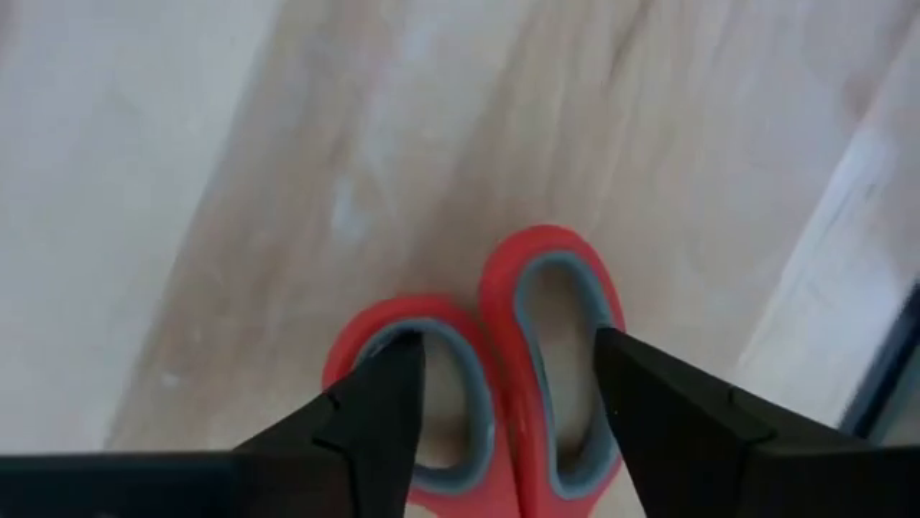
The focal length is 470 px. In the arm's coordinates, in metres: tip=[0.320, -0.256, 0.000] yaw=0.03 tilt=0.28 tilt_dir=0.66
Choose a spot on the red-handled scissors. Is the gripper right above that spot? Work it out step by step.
Red-handled scissors: pixel (518, 361)
Going straight down, the gripper lands at: (506, 344)
Error right in the picture ≈ 0.002 m
Error up in the picture ≈ -0.003 m
Picture right, in the arm's axes = (cos(yaw), sin(yaw)) = (cos(0.03), sin(0.03)) = (1.000, 0.030)
Picture up, in the arm's axes = (-sin(yaw), cos(yaw)) = (-0.030, 1.000)
Move = error right × picture right + error up × picture up = 0.002 × (1.000, 0.030) + (-0.003) × (-0.030, 1.000) = (0.002, -0.003) m
Target = tip + move = (0.320, -0.256) + (0.002, -0.003) = (0.322, -0.259) m
Distance to move = √(0.002² + (-0.003)²) = 0.004 m
Lined up (within 0.02 m)? 0.004 < 0.02, so yes
